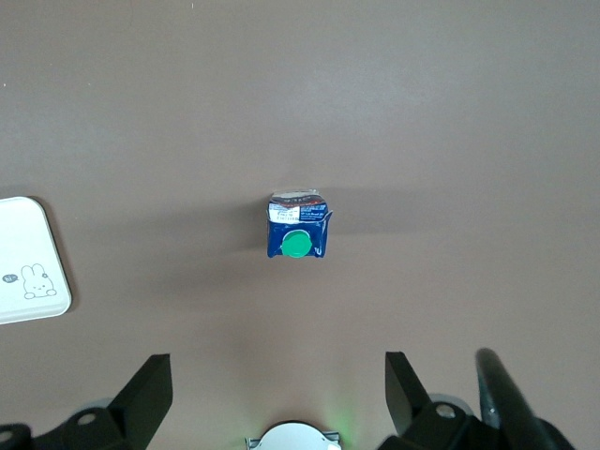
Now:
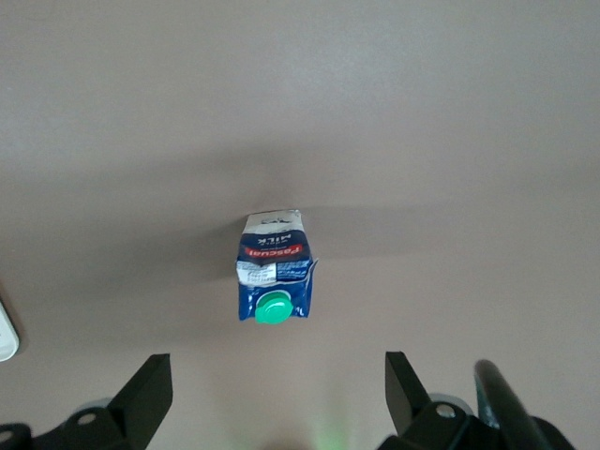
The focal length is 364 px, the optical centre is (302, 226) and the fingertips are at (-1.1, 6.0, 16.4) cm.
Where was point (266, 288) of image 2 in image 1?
[291, 225]
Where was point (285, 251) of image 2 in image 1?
[306, 203]
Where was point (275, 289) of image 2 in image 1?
[298, 227]
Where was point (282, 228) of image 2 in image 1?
[303, 194]
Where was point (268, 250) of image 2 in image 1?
[293, 204]
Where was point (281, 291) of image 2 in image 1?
[303, 230]
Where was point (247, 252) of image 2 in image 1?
[276, 202]
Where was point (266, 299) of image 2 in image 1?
[291, 235]
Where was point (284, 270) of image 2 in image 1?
[306, 212]
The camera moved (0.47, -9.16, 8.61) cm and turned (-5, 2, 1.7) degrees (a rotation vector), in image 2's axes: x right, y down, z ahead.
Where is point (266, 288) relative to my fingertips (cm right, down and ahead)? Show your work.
Match in image 1: (291, 225)
Lens distortion: small
Without the rotation = (291, 225) rotated by (5, -2, -1.7) degrees = (278, 194)
Disparity in y = 194 - 288 = -94 px
Pixels from centre = 194 - 226 = -32 px
Depth = (focal length * move down - pixels from centre * move ahead) / disparity = (364 * (-9.16) - (-32) * 8.61) / (-94) = (-3334.24 - (-275.52)) / (-94) = -3058.72 / (-94) = 32.5 cm
Right of the camera = (x - centre x) * depth / focal length = (266 - 302) * 32.5 / 364 = -3.2 cm
Down from the camera = (y - centre y) * depth / focal length = (288 - 226) * 32.5 / 364 = 5.5 cm
Offset = (right, down, depth) - fingertips = (-3.2, 5.5, 32.5) - (-1.1, 6.0, 16.4) = (-2.1, -0.5, 16.1) cm
Would the fingertips close on that exact spot? no
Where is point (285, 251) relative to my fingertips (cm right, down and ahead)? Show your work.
Match in image 1: (306, 203)
Lens distortion: small
Without the rotation = (306, 203) rotated by (5, -2, -1.7) degrees = (292, 171)
Disparity in y = 171 - 251 = -80 px
Pixels from centre = 171 - 226 = -55 px
Depth = (focal length * move down - pixels from centre * move ahead) / disparity = (364 * (-9.16) - (-55) * 8.61) / (-80) = (-3334.24 - (-473.55)) / (-80) = -2860.69 / (-80) = 35.8 cm
Right of the camera = (x - centre x) * depth / focal length = (285 - 302) * 35.8 / 364 = -1.7 cm
Down from the camera = (y - centre y) * depth / focal length = (251 - 226) * 35.8 / 364 = 2.5 cm
Offset = (right, down, depth) - fingertips = (-1.7, 2.5, 35.8) - (-1.1, 6.0, 16.4) = (-0.6, -3.5, 19.4) cm
Would the fingertips close on that exact spot? no
